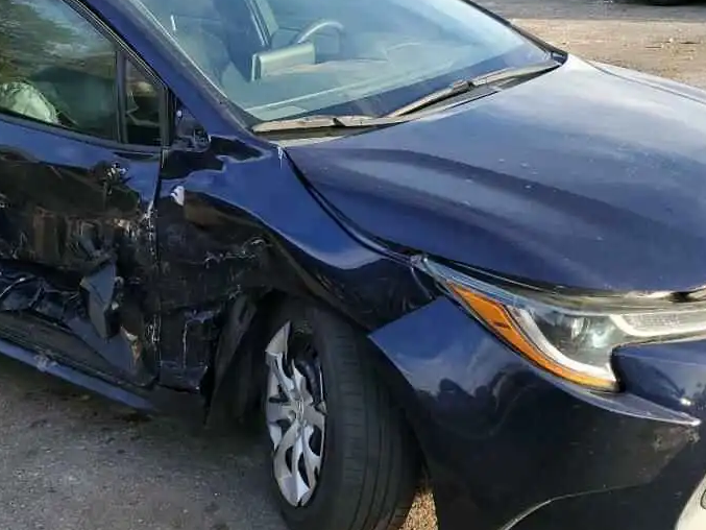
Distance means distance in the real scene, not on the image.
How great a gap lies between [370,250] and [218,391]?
77 cm

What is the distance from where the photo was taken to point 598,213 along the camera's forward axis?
267 centimetres

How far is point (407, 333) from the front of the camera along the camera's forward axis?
2569mm

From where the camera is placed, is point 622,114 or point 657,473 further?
point 622,114

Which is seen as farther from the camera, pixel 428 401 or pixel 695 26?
pixel 695 26

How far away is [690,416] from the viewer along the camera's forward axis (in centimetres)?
242

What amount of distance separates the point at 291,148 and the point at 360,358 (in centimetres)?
64

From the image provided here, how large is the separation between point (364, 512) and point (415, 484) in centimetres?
15

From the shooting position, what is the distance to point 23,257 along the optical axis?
3.63 m

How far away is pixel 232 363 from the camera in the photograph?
309cm

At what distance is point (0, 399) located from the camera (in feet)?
13.3

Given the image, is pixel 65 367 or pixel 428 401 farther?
pixel 65 367

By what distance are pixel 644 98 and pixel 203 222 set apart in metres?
1.49

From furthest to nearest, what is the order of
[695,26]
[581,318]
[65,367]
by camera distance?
[695,26], [65,367], [581,318]

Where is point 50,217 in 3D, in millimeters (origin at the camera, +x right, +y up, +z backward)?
(-963, 151, -3464)

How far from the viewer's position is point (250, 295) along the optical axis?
2975 mm

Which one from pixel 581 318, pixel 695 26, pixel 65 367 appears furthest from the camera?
pixel 695 26

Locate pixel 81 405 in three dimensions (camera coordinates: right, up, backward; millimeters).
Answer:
(-990, -512, -3968)

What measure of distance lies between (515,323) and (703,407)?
0.44 metres

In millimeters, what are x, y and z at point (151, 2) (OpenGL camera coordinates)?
(-634, 826, -3447)

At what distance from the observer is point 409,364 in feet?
8.38

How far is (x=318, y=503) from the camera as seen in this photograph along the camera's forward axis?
9.47 ft

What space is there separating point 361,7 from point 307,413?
1649mm
